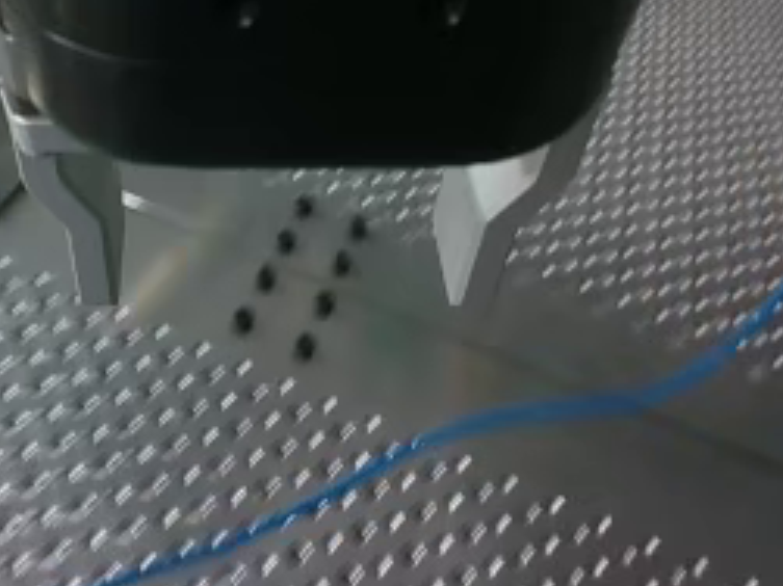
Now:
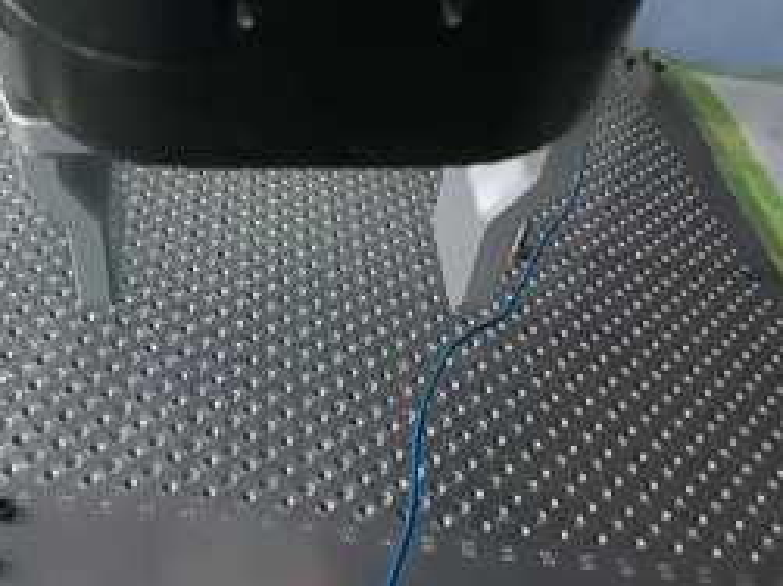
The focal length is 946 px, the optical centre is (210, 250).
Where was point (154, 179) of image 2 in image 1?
hidden
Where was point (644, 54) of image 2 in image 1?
out of view
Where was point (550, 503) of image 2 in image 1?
out of view
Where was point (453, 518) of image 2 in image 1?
out of view
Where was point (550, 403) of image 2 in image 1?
out of view
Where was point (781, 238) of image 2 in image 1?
out of view
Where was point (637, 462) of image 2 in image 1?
out of view
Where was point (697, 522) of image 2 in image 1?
out of view
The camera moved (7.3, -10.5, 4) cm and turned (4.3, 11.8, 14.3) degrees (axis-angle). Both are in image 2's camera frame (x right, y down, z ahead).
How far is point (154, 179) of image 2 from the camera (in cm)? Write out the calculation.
Match in image 1: hidden, so can't triangulate
Depth ≈ 70.2 cm
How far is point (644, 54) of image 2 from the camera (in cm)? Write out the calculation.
Match in image 1: out of view, so can't triangulate
Depth ≈ 99.4 cm
